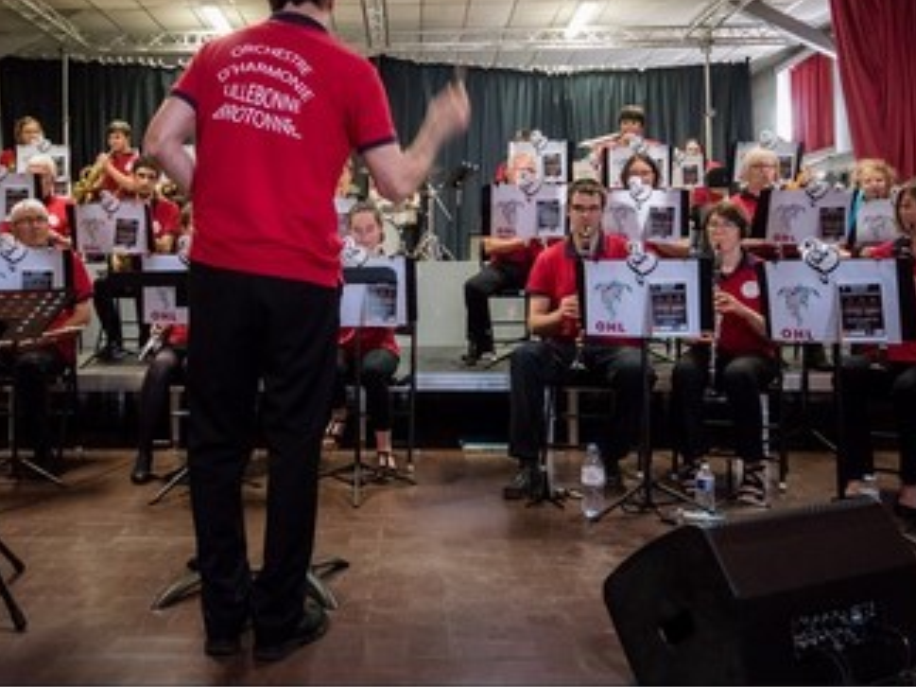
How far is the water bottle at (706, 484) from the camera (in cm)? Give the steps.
Edge pixels: (705, 461), (707, 512)
Actual size: about 21.3 cm
Size in the image = sqrt((707 - 705)^2 + (512 - 461)^2) = 51 px
Focal length: about 940 px
Depth = focal length * actual size / size in the image = 940 * 21.3 / 51 = 392.6 cm
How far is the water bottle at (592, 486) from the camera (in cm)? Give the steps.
Edge pixels: (592, 443), (592, 519)
Actual size: about 32.8 cm
Size in the image = 519 - 443 = 76 px
Depth = focal length * actual size / size in the image = 940 * 32.8 / 76 = 405.7 cm
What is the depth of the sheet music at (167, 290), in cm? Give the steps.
Edge pixels: (164, 254), (164, 325)
Actual size: about 35.4 cm
Size in the image = 325 - 254 = 71 px
Depth = focal length * actual size / size in the image = 940 * 35.4 / 71 = 468.7 cm
